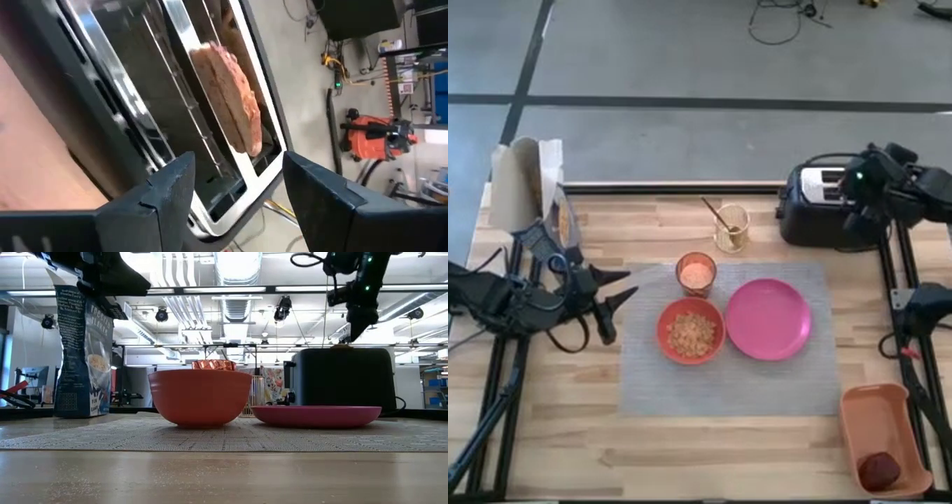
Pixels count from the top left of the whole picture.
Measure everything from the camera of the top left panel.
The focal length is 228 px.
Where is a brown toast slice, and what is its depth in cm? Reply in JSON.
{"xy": [227, 98], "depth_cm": 14.1}
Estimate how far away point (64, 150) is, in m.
0.24
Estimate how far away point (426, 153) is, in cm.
414.7
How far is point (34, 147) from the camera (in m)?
0.23
